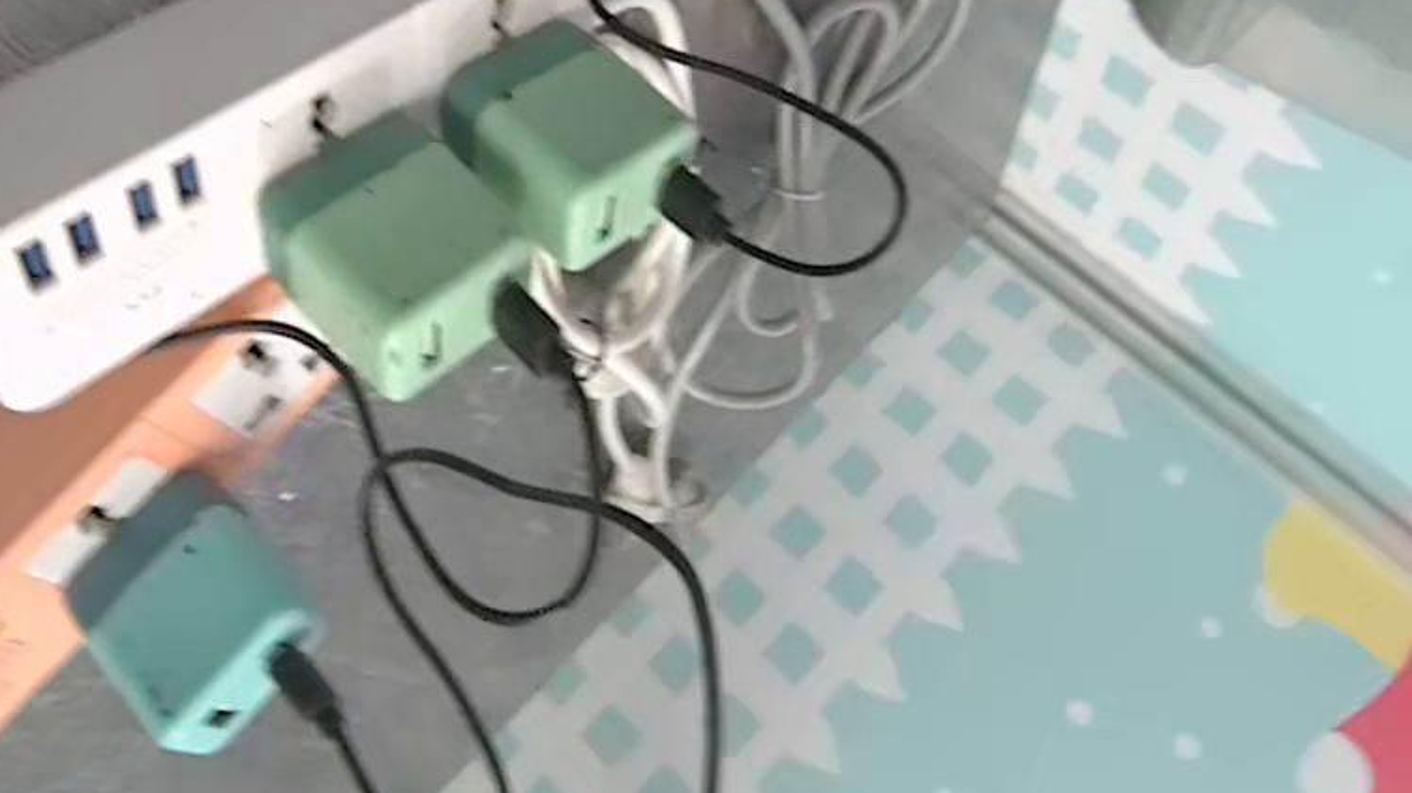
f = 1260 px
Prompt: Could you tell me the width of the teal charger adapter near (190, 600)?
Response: 5.1 cm

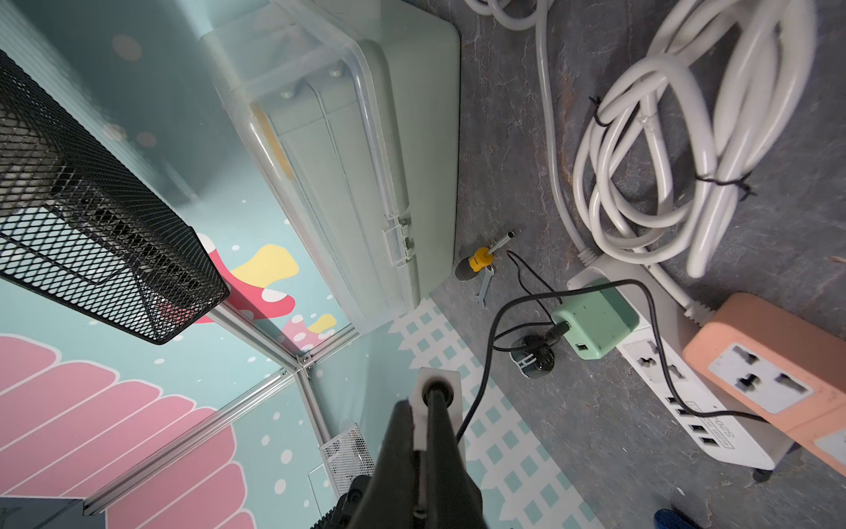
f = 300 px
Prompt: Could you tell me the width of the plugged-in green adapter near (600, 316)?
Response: 5.1 cm

